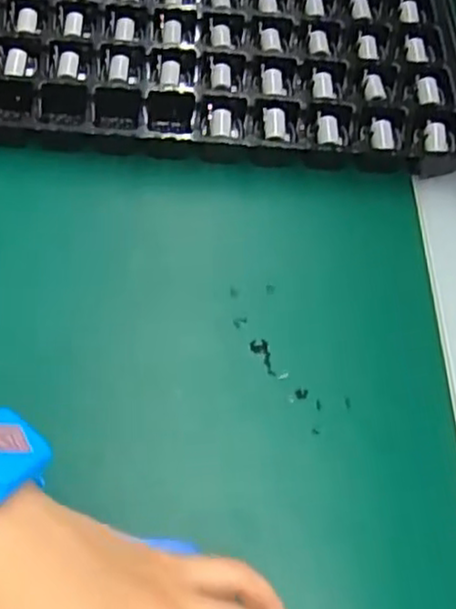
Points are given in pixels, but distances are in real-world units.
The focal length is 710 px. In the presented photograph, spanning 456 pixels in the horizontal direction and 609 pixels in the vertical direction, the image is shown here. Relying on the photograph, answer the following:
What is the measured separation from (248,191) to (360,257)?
7.7 centimetres

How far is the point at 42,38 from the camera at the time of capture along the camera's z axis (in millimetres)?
426

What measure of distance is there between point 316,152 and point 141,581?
266 mm

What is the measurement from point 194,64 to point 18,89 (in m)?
0.112

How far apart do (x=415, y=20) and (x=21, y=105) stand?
0.895 ft

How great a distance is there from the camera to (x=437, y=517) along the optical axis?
0.360m

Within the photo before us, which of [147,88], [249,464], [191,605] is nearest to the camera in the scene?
[191,605]

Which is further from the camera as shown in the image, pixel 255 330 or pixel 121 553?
pixel 255 330

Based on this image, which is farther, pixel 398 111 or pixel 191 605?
pixel 398 111

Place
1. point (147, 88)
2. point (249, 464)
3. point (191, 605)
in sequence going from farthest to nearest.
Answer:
point (147, 88) → point (249, 464) → point (191, 605)

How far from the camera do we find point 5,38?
1.384 ft

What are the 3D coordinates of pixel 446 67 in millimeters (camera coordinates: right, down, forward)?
(140, -153, 460)

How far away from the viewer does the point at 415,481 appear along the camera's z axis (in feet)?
1.201

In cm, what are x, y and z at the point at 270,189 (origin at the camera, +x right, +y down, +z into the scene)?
(2.6, -7.0, 43.2)

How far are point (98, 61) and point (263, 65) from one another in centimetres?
10.5

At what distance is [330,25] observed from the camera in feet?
1.545

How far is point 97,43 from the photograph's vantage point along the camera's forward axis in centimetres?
43.5

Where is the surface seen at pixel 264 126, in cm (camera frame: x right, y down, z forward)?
(2.2, -10.8, 42.6)

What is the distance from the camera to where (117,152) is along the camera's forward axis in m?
0.418

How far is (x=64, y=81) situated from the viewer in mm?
418

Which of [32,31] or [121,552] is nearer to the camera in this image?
[121,552]

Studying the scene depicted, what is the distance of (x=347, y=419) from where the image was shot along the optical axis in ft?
1.223

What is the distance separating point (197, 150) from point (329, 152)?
7.9 cm
